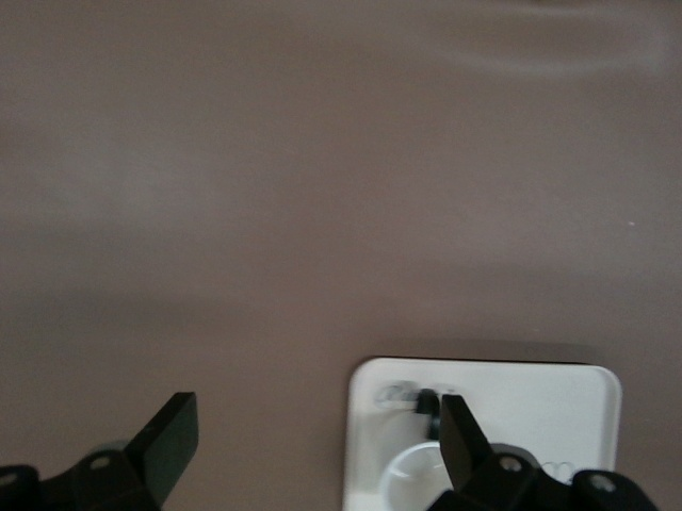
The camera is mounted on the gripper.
Prompt: Is the camera more than 22 centimetres away from the spot at pixel (204, 40)?
Response: yes

Prompt: Next: depth of the spot at pixel (427, 379) minus depth of the spot at pixel (106, 476).
Response: about 36.6 centimetres

Prompt: Camera-to-spot at pixel (216, 481) range?
Response: about 46.7 centimetres

Prompt: The spot at pixel (87, 293) — depth?
Response: about 44.8 centimetres

Prompt: Quick one: depth of the spot at pixel (250, 171)?
Response: about 44.4 centimetres

Prompt: I want to know how far the spot at pixel (87, 293) is from the spot at pixel (427, 379).
Response: about 38.7 centimetres

